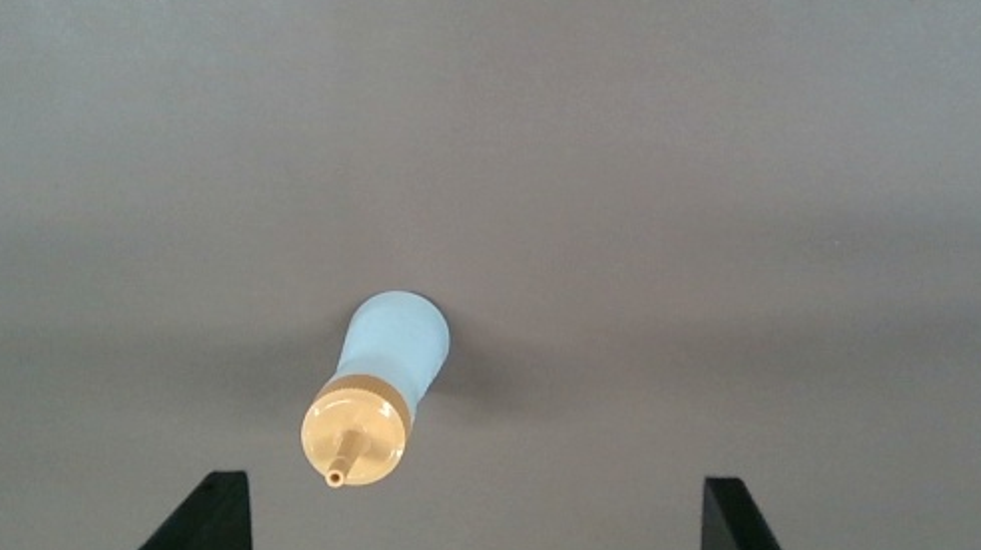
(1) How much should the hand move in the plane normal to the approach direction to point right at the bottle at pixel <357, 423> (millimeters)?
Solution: Shift 74 mm to the left and 70 mm down.
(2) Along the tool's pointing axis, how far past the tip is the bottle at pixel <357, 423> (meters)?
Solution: Still 0.212 m.
